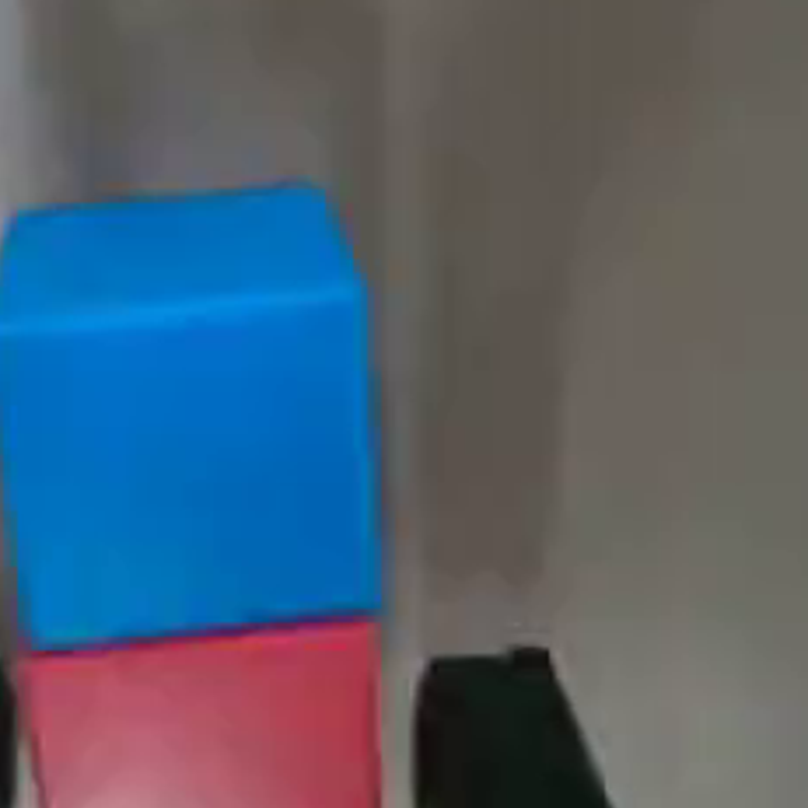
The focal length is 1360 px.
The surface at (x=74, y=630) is 0.035 metres above the work surface.
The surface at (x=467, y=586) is 0.000 metres above the work surface.
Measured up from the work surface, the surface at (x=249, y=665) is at 0.035 metres.
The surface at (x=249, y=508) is 0.035 metres above the work surface.
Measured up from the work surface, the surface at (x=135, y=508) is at 0.035 metres.
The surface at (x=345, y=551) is 0.034 metres above the work surface.
